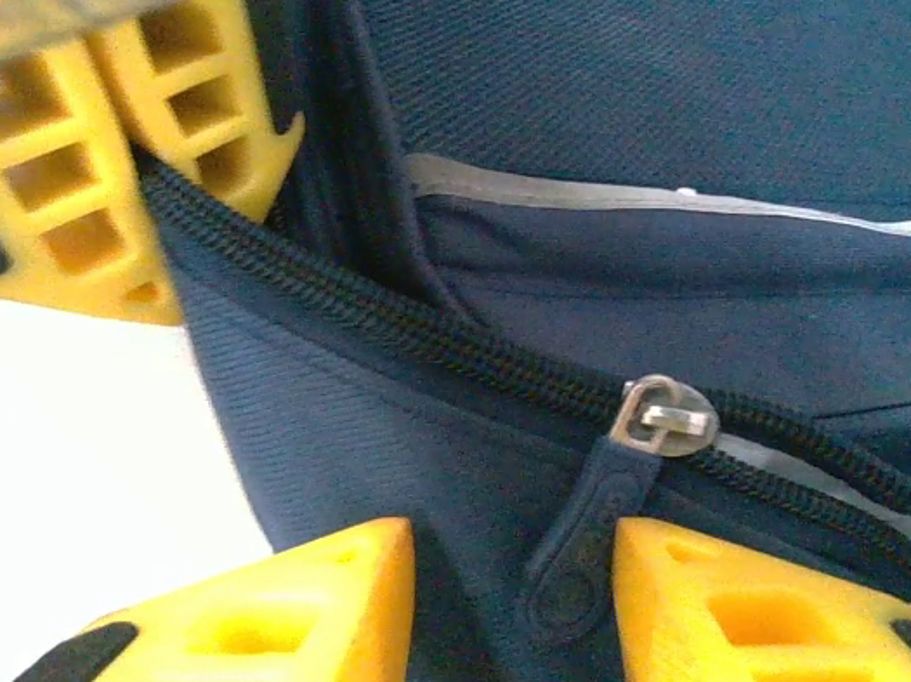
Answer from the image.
**lateral/vertical alignment correction for the bag located at x=731, y=193
Round it.**
5 centimetres right and 3 centimetres up

**How far is the bag located at x=731, y=193 beyond where the jaws currently end, along the gripper axis? Round it.**
about 8 centimetres

